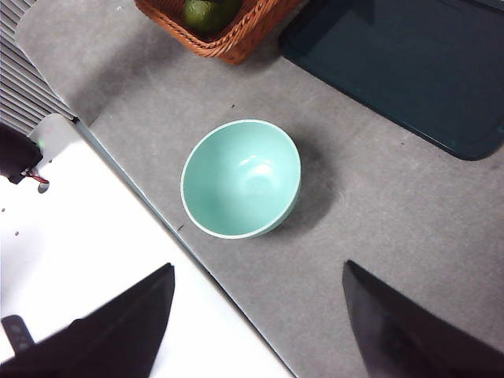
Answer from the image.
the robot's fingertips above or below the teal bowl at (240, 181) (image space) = below
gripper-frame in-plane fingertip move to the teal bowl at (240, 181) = left by 2.0 centimetres / down by 6.1 centimetres
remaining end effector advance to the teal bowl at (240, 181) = 25.7 centimetres
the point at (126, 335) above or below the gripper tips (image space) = below
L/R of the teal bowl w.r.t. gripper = left
